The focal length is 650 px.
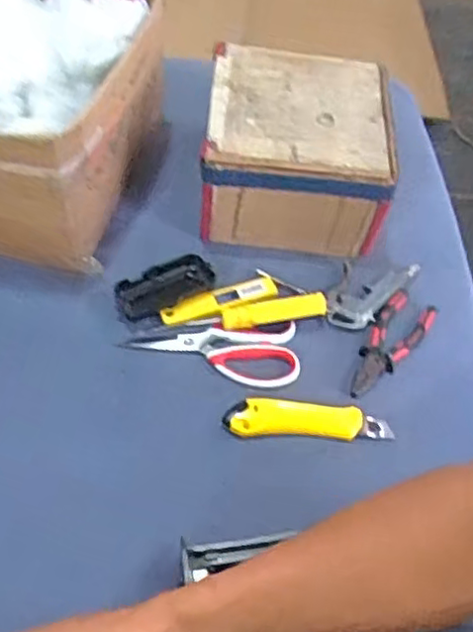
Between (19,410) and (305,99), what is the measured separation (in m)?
0.469

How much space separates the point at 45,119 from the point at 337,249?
0.366 meters

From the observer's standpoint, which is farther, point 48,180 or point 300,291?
point 300,291

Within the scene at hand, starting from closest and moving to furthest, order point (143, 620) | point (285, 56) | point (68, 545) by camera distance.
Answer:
point (143, 620), point (68, 545), point (285, 56)

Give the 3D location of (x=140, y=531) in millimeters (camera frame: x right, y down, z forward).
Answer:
(-91, 203, 618)

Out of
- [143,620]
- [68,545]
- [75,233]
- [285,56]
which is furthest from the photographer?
[285,56]

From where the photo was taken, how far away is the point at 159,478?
0.630 m

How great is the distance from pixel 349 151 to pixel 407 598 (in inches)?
18.86

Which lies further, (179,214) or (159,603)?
(179,214)

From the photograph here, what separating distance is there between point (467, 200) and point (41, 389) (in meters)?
1.653

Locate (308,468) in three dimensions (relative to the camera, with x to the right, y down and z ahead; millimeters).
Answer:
(70, 149, 646)

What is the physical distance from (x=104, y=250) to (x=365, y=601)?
0.517 m

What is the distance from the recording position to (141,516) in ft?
2.036

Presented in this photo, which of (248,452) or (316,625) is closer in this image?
(316,625)

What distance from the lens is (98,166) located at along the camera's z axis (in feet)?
2.237

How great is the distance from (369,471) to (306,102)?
0.418 meters

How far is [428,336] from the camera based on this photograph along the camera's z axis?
0.732 meters

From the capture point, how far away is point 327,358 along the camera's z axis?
701mm

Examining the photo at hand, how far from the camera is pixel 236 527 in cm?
63.1

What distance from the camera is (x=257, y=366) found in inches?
27.14

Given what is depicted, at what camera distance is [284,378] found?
681mm

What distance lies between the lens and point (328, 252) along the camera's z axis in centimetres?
79.1

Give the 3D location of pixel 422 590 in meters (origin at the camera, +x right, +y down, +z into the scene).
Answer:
(0.105, 0.156, 0.376)
